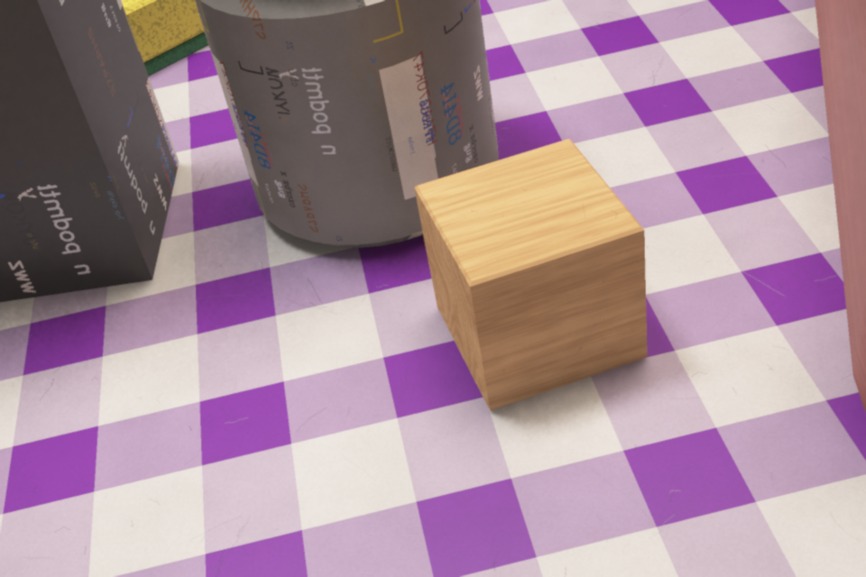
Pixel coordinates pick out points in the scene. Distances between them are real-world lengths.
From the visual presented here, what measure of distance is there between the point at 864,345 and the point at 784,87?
5.63 inches

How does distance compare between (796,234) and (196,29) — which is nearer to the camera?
(796,234)

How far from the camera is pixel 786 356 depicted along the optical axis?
281mm

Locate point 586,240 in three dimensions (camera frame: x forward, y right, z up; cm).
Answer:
(25.8, 3.7, 1.1)

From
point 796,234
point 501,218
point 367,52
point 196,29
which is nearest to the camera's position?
point 501,218

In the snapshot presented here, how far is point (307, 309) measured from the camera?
1.059ft

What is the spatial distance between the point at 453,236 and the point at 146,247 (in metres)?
0.121

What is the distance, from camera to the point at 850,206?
0.290 metres

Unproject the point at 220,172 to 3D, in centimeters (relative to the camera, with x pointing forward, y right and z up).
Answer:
(38.6, -7.6, 4.1)

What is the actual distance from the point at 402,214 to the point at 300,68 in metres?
0.056

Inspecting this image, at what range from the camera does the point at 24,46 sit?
28.9 centimetres

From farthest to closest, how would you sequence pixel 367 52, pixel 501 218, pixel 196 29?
pixel 196 29 > pixel 367 52 > pixel 501 218

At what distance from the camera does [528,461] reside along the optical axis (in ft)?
0.878

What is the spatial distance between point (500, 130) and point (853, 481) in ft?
0.592

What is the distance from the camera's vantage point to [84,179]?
318 millimetres

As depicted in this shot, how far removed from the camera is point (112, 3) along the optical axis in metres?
0.343

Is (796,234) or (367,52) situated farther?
(796,234)

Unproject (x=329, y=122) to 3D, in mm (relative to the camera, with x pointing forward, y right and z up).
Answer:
(304, -29, 47)

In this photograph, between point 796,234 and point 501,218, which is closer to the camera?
point 501,218

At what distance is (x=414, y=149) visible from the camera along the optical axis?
0.315 metres

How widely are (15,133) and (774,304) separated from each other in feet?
0.711

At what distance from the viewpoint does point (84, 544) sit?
0.268 meters

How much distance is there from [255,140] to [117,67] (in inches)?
2.16
